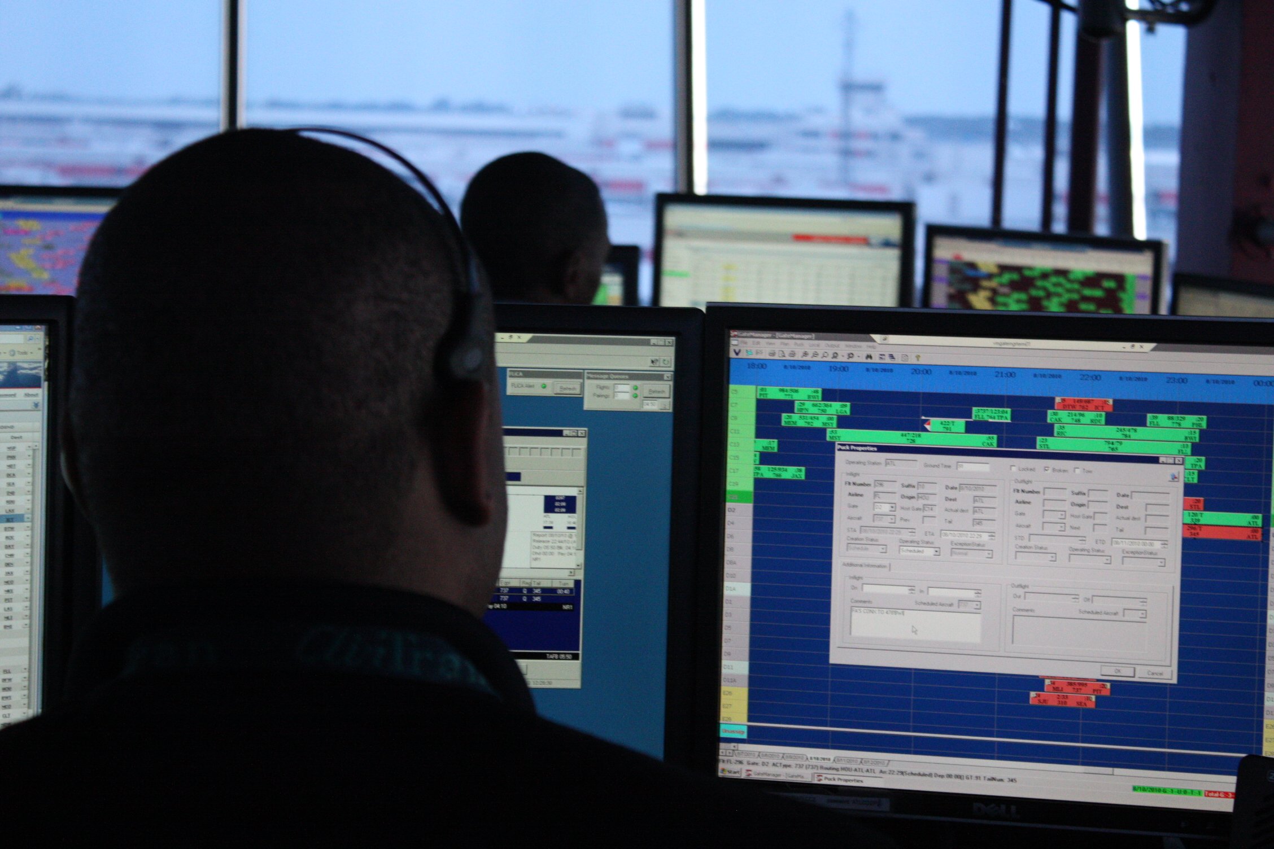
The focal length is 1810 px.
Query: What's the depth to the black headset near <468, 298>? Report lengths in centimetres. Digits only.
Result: 100.1
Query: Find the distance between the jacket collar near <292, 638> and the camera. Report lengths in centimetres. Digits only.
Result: 88.2
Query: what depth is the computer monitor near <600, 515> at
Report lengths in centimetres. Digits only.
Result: 139.9
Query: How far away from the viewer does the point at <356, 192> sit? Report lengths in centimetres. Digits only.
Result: 95.5
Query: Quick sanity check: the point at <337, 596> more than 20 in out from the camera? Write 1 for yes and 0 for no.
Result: 1
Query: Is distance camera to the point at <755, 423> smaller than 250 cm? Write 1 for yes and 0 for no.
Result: 1
